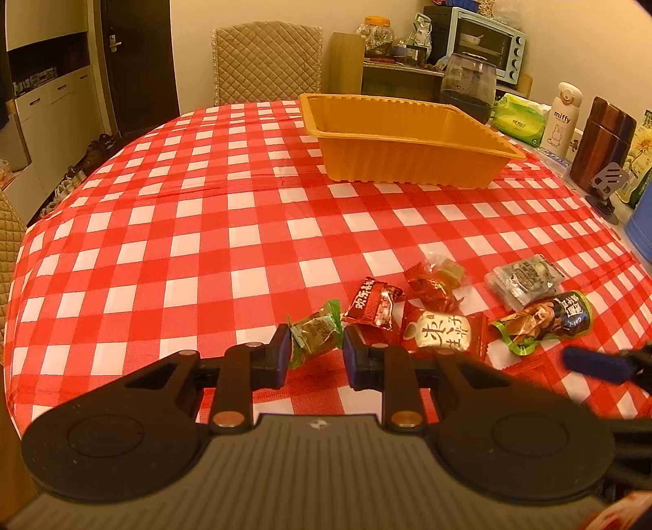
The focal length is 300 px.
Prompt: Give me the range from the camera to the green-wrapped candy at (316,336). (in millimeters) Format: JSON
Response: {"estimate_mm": 150}

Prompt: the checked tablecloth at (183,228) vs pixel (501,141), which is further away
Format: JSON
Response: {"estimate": "pixel (501,141)"}

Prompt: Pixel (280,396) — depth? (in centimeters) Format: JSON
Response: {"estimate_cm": 16.4}

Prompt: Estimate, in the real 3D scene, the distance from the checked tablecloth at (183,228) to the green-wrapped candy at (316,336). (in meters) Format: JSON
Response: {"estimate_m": 0.188}

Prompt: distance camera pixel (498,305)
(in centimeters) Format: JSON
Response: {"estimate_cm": 21.6}

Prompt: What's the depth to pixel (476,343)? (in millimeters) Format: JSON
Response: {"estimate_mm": 165}

